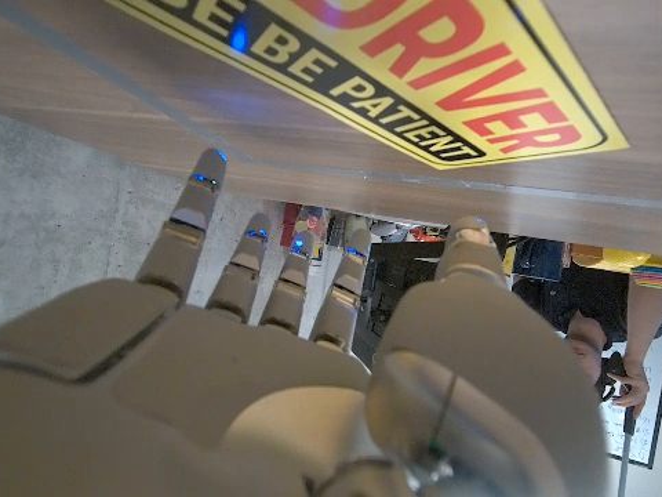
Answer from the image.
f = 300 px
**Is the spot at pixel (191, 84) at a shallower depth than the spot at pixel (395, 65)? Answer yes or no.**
no

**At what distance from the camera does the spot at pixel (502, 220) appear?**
359 mm

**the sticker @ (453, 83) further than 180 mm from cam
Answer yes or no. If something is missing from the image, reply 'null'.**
no

